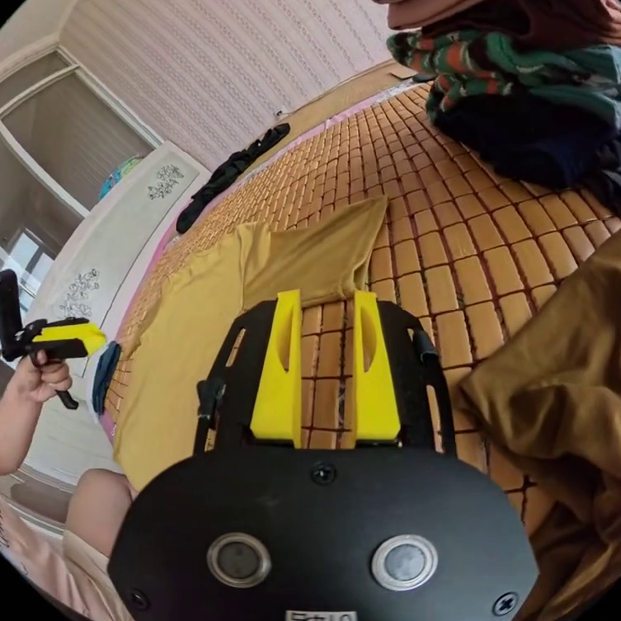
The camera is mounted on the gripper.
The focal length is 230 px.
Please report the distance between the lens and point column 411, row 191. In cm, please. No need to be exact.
Maybe 25 centimeters.
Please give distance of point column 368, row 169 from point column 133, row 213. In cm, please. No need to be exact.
I'd say 176 centimeters.
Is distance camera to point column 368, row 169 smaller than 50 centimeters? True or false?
True
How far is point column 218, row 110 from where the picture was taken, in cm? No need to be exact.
Around 136 centimeters.
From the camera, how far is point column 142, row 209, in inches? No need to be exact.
It's roughly 54 inches from the lens.
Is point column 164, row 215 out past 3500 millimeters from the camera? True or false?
False
